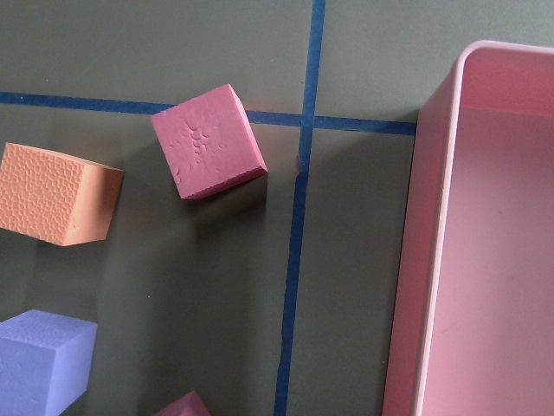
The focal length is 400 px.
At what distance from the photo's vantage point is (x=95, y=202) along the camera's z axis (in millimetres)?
305

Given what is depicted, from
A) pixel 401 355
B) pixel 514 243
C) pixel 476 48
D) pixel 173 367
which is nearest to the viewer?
pixel 476 48

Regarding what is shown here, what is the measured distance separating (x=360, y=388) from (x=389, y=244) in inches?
4.75

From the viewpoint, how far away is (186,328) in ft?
1.11

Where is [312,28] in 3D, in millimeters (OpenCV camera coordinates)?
(28, -146, 327)

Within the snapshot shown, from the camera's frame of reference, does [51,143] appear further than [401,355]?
Yes

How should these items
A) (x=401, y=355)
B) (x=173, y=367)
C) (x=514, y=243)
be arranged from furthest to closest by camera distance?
1. (x=173, y=367)
2. (x=514, y=243)
3. (x=401, y=355)

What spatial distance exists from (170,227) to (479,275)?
254 millimetres

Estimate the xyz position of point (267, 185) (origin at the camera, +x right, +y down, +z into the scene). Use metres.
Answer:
(-0.008, -0.017, 0.331)

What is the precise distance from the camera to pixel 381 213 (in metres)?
0.33

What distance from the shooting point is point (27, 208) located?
28.0 centimetres

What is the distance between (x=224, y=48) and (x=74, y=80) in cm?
13.2

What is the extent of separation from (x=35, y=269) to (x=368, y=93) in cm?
31.9

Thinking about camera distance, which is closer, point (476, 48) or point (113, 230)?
point (476, 48)

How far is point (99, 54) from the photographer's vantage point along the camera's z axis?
338 mm

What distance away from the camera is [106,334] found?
34.2 centimetres

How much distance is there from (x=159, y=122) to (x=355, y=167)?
15.5 cm

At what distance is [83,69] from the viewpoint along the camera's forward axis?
339 millimetres

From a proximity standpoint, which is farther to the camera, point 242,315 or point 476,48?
point 242,315

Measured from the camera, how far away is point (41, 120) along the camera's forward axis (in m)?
0.34

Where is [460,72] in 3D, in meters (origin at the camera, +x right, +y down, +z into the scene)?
(0.101, -0.074, 0.221)

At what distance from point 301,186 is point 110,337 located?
20.7 cm

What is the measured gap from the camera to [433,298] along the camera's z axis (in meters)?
0.22
